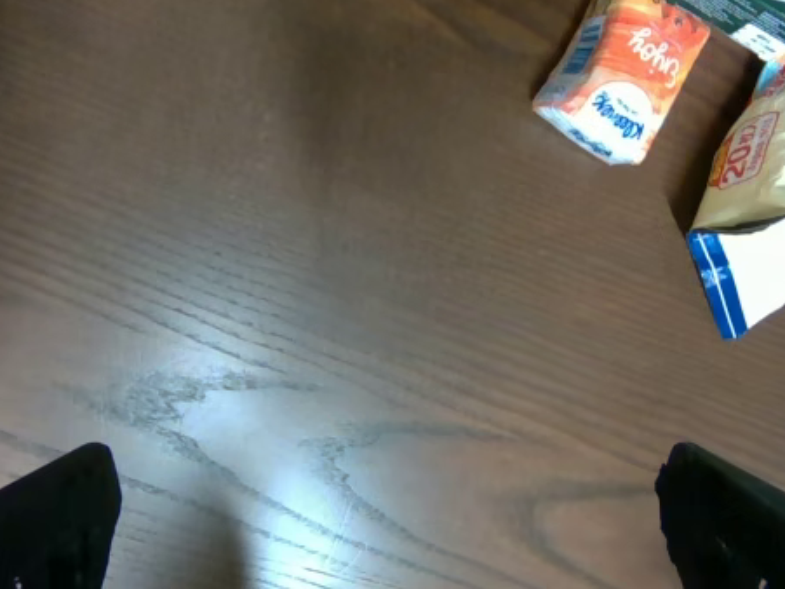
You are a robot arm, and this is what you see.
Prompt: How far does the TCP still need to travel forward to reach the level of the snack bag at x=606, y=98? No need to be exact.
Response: roughly 19 centimetres

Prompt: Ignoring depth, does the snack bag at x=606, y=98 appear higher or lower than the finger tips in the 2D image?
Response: higher

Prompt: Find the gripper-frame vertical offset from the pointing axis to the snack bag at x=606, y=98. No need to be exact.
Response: up: 3 centimetres

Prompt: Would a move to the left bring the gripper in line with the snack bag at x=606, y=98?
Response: nope

